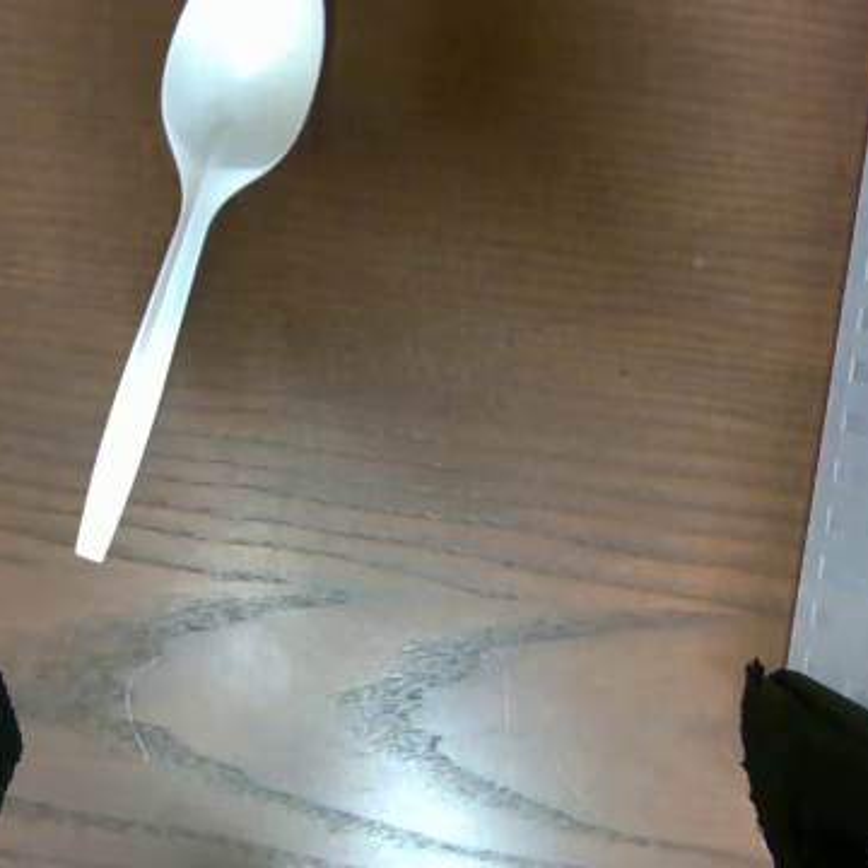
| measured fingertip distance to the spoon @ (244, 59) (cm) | 17 |
